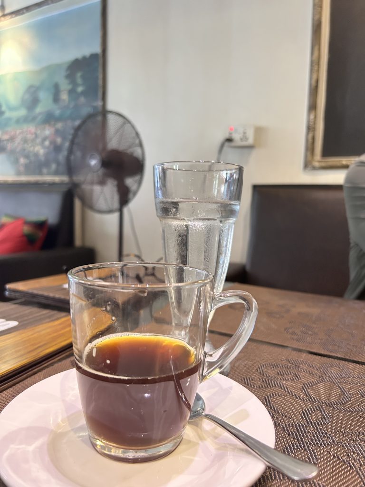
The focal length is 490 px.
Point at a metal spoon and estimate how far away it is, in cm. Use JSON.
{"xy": [259, 447], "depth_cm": 23.7}
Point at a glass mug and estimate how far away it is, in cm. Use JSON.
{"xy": [145, 351], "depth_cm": 25.2}
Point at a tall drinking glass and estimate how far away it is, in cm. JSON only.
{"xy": [199, 215], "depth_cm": 30.5}
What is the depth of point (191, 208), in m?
0.305
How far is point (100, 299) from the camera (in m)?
0.246
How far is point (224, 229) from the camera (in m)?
0.310
